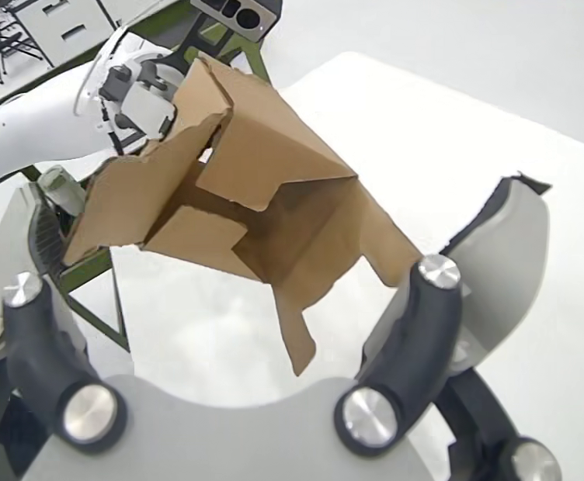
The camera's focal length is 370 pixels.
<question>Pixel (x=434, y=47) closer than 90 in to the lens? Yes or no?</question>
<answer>Yes.</answer>
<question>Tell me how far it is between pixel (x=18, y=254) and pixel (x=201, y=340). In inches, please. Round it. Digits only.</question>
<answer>16</answer>
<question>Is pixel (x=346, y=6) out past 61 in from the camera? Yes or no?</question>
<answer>Yes.</answer>
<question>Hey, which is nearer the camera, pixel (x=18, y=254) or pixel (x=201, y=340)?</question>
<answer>pixel (x=18, y=254)</answer>
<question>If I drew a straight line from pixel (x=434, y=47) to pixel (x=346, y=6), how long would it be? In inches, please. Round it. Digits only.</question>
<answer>35</answer>
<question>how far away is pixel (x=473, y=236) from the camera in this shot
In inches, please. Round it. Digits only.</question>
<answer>3</answer>
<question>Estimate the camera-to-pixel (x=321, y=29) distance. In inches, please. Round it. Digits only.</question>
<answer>87</answer>
